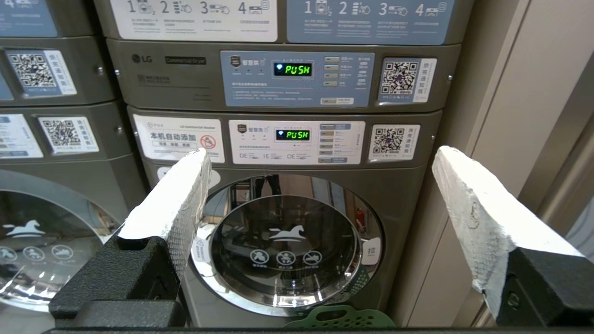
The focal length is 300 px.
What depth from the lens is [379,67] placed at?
0.566 metres

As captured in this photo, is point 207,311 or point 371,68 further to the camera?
point 207,311

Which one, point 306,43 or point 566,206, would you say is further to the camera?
point 566,206

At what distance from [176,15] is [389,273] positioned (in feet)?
2.816

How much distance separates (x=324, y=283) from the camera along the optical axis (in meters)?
0.920

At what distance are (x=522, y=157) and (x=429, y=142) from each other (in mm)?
199

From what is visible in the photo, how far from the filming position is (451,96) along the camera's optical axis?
2.194 ft

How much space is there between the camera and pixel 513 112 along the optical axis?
0.600 metres

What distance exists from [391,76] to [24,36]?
68.0cm

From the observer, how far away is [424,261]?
34.18 inches

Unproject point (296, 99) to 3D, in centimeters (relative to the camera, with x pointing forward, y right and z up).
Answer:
(59.3, -0.8, 13.3)

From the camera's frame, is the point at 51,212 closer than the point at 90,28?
No

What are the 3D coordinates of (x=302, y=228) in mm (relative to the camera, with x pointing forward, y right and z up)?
(812, 5, -159)

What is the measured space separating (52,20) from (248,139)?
0.408 metres

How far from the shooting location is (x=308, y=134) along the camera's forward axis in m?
0.638

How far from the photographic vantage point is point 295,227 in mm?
809

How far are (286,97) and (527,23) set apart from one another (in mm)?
431

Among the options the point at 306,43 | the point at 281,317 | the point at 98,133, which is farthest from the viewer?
the point at 281,317

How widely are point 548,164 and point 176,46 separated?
798 mm

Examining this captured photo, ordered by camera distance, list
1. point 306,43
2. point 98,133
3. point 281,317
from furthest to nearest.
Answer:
point 281,317 > point 98,133 > point 306,43

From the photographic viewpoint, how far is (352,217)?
789 mm

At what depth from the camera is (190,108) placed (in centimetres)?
60.8

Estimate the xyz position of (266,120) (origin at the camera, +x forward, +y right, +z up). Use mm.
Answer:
(618, -69, 97)
